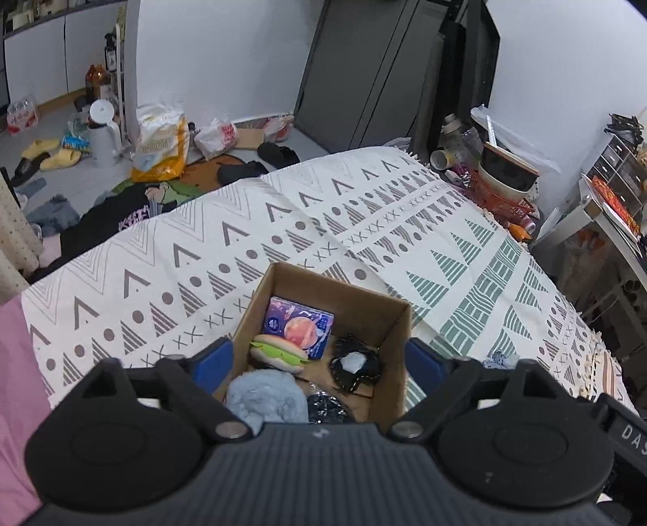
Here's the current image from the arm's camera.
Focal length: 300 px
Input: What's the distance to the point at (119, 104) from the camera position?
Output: Roughly 104.5 centimeters.
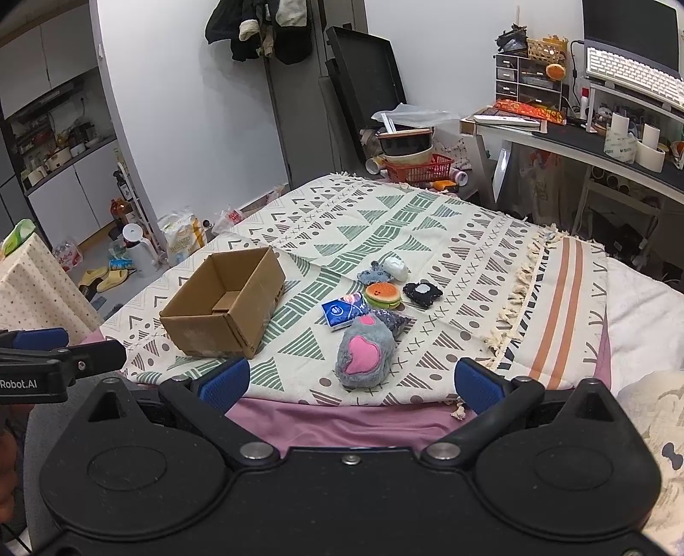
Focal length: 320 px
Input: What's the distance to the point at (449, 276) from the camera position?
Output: Roughly 58.6 centimeters.
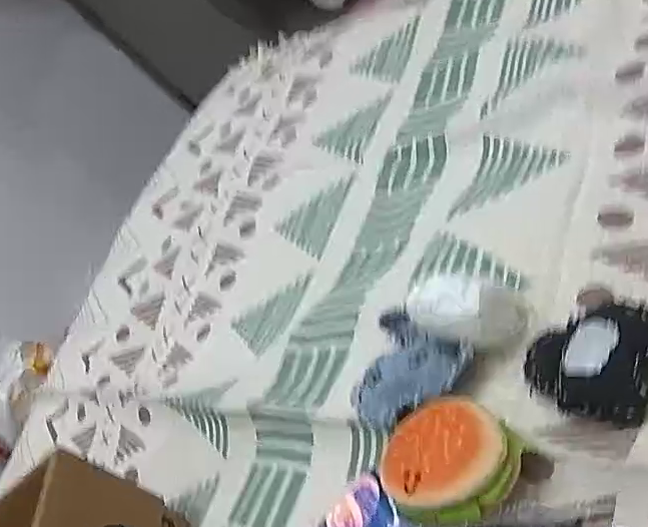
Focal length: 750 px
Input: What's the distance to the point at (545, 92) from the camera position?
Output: Roughly 41.6 centimeters.
